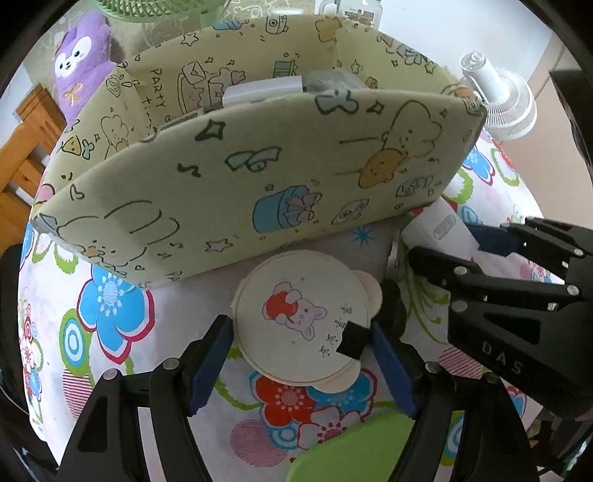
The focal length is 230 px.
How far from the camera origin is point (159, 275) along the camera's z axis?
106 millimetres

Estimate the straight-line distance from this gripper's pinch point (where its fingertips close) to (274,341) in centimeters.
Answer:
2.3

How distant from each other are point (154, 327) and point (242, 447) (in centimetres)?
9.3

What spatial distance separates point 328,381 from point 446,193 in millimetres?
176

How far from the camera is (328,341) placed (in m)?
0.112

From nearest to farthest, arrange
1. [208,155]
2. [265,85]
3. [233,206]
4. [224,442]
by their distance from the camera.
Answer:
[208,155], [233,206], [224,442], [265,85]

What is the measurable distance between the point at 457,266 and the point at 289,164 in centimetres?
9.8

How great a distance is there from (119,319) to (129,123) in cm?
13.7

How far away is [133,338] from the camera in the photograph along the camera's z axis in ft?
0.381

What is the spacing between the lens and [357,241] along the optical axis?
5.71 inches

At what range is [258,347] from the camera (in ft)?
0.372

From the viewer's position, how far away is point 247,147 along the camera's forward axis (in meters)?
0.054

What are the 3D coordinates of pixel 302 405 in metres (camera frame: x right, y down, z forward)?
(0.002, 0.083, 0.111)

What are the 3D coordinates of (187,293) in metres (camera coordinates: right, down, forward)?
(-0.069, 0.021, 0.129)

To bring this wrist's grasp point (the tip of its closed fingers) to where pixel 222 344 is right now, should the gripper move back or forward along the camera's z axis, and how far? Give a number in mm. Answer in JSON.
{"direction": "back", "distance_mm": 34}

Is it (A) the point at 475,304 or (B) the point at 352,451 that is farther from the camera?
(B) the point at 352,451

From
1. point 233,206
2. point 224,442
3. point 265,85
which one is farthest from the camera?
point 265,85

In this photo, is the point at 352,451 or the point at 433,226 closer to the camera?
the point at 352,451

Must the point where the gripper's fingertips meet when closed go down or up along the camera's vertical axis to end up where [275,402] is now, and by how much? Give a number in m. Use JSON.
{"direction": "down", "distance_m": 0.046}

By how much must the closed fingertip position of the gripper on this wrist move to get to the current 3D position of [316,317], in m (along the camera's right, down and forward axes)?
(0.009, -0.004, -0.015)

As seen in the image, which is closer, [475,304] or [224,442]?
[475,304]

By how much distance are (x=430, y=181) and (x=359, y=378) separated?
0.387 feet

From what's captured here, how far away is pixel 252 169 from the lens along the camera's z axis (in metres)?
0.062

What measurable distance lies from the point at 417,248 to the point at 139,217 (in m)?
0.145

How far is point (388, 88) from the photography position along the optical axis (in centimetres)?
11.4

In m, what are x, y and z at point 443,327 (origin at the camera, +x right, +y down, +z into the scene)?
(0.098, 0.047, 0.128)

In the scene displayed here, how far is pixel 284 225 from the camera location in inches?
4.07
